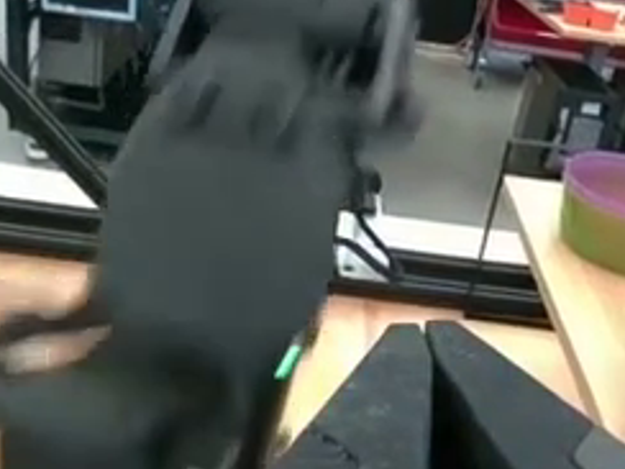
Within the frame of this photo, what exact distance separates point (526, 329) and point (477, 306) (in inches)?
1.95

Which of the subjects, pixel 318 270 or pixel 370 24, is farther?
pixel 370 24

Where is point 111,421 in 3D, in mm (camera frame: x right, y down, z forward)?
(-54, 50, 226)

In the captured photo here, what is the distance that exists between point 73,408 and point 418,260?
62.9 cm

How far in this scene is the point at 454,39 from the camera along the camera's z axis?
462.8cm

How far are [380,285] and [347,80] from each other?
20.71 inches

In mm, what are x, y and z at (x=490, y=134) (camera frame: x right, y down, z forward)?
(828, -464, 3832)

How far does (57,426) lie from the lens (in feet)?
0.758

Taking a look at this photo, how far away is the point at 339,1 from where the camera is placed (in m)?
0.275

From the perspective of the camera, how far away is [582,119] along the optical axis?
2.944 metres

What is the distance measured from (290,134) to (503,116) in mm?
4040

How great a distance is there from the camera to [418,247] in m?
0.865

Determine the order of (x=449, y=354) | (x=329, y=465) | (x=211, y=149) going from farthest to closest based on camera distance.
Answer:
1. (x=211, y=149)
2. (x=449, y=354)
3. (x=329, y=465)

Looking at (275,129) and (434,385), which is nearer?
(434,385)

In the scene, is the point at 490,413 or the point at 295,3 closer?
the point at 490,413

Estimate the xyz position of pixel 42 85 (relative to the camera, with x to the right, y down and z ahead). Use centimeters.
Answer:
(-93.6, -51.7, 290.3)

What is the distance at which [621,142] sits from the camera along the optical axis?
2988mm

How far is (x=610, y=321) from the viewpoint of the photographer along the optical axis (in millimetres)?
521

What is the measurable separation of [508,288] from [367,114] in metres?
0.575

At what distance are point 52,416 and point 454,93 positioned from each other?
168.37 inches

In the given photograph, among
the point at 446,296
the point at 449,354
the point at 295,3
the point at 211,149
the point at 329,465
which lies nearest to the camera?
the point at 329,465

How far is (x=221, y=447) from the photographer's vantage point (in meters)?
0.248

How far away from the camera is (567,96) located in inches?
116.02
